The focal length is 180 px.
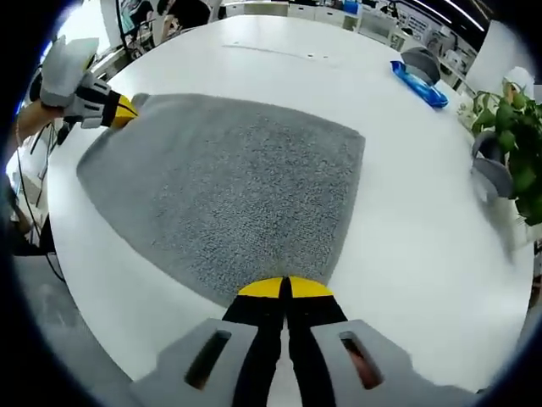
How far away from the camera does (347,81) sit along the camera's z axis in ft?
0.80

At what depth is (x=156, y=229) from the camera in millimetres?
119

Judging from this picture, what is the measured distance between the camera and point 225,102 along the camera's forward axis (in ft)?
0.56

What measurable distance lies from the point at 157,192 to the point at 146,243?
4.5 centimetres

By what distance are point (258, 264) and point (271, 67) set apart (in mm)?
301

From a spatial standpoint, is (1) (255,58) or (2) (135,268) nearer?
(2) (135,268)

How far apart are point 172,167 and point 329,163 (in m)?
0.14

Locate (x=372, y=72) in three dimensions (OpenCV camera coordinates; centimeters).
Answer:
(20.1, -27.5, 28.2)

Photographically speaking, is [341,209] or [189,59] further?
[189,59]

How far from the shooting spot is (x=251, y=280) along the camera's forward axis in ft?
0.36

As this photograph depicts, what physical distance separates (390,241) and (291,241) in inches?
3.75

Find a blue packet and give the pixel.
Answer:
(417,82)

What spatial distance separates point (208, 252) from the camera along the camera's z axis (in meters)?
0.12

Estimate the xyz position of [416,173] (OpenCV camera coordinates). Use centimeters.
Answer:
(16.7, -3.1, 17.2)

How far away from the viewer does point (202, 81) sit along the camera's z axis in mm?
227

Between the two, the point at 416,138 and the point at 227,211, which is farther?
the point at 416,138

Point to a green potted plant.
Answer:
(518, 161)

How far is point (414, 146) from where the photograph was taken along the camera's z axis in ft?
0.63

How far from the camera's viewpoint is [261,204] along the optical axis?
0.13 m
